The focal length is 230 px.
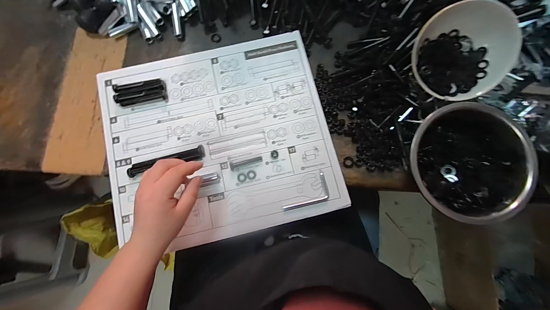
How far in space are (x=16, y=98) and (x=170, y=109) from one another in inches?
11.83

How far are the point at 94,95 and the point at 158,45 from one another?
0.150 m

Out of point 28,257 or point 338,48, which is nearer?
point 338,48

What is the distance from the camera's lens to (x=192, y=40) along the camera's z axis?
0.451 m

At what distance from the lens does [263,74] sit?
431mm

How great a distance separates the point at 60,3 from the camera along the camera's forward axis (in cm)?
45.7

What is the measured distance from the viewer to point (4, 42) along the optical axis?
1.522 ft

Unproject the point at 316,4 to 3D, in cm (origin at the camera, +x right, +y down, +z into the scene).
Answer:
(7.8, -28.2, 43.9)

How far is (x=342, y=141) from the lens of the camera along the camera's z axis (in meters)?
0.421

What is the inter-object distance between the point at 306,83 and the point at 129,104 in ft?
1.045

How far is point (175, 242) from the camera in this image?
37.5 centimetres

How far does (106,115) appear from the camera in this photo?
41.5cm

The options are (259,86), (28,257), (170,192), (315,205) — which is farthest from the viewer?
(28,257)

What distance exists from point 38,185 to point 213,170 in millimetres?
948

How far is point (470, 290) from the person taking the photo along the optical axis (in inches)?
37.08

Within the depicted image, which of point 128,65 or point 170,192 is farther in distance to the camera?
point 128,65

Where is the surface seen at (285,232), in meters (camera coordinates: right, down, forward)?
(0.020, 0.148, 0.446)

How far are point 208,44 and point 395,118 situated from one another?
37.1cm

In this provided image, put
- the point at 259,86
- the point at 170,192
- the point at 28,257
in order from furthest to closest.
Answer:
the point at 28,257
the point at 259,86
the point at 170,192

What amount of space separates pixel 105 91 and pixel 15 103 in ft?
0.608

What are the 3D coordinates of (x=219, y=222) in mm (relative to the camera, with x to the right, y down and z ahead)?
(-91, 111, 384)

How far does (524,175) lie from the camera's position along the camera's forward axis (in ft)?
1.139

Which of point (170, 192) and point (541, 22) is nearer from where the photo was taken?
point (170, 192)
